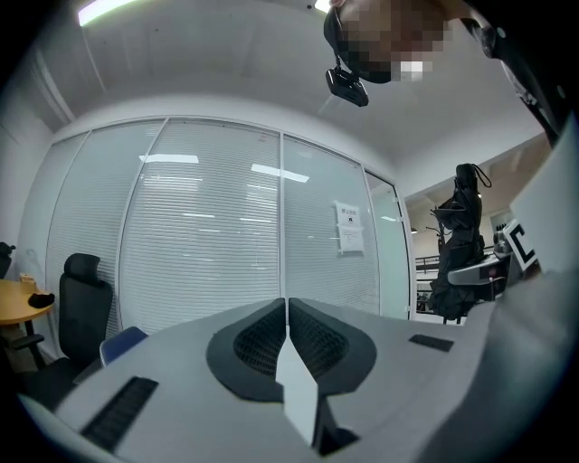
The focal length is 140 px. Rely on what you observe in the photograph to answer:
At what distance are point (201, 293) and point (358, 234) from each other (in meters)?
1.282

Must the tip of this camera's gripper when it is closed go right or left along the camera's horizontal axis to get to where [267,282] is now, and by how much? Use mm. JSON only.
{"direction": "left", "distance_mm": 127}

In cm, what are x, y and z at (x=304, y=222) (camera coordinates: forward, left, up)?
(97.2, -12.3, 6.2)

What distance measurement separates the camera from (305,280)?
2.894 feet

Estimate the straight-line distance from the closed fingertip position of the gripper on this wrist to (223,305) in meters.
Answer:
0.748

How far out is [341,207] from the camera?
1.151 meters

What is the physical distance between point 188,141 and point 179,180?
33.8 cm

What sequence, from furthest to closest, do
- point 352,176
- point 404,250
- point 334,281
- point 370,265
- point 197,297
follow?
point 404,250
point 352,176
point 370,265
point 334,281
point 197,297

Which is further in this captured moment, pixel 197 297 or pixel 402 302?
pixel 402 302

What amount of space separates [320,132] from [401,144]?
5.723ft

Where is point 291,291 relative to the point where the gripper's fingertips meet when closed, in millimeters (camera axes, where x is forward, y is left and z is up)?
(721, -20, -332)

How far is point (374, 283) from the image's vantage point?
1153 mm

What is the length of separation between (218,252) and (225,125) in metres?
1.006

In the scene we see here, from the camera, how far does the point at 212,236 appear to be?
2.353 feet

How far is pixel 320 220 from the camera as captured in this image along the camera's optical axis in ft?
3.393

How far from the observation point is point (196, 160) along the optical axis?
755 millimetres

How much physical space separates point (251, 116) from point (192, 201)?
0.941 meters

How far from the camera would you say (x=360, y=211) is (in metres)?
1.257

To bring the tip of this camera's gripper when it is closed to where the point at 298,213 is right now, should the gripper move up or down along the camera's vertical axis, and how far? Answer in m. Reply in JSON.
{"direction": "up", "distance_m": 0.180}

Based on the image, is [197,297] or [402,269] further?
[402,269]

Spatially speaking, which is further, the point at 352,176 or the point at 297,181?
the point at 352,176

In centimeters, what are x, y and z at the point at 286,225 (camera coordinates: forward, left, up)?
(91.3, 0.7, 4.0)

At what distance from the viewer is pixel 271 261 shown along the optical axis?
0.822m

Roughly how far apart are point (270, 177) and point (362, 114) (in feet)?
5.941

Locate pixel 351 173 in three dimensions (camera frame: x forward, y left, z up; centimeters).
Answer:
(134.3, -69.9, 63.8)

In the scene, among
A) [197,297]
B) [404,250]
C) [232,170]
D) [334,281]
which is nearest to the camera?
[197,297]

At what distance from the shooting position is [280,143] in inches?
41.14
